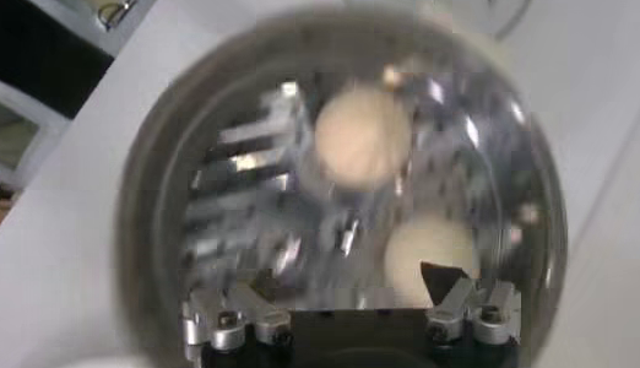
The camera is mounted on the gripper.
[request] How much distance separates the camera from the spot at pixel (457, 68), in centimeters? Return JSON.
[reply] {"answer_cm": 29.6}
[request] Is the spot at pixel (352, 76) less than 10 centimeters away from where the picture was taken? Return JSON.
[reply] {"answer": false}
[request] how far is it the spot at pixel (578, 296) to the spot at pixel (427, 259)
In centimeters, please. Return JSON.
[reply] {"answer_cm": 32.5}
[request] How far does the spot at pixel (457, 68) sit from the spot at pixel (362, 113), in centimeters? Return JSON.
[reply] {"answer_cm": 7.9}
